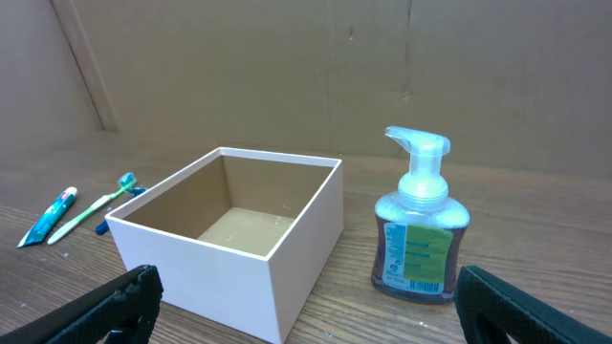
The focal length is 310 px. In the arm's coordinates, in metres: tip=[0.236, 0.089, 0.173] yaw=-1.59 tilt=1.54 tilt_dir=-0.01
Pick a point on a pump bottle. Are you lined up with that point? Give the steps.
Pump bottle: pixel (422, 218)
Going straight down, the gripper lands: below the image
Gap right in the image: about 0.095 m
Gap up in the image: about 0.154 m
Image right, in the arm's axes = (cos(yaw), sin(yaw)) = (cos(-1.59), sin(-1.59)) = (-0.019, -1.000)
Image up, in the arm's axes = (-sin(yaw), cos(yaw)) = (1.000, -0.019)
Move = gap right * image right + gap up * image up = 0.095 * (-0.019, -1.000) + 0.154 * (1.000, -0.019) = (0.152, -0.098) m
Goal = tip + move = (0.236, 0.089) + (0.152, -0.098) = (0.388, -0.009) m
Distance to move = sqrt(0.152^2 + (-0.098)^2) = 0.181 m
Lined up (within 0.02 m)? 0.181 >= 0.02, so no
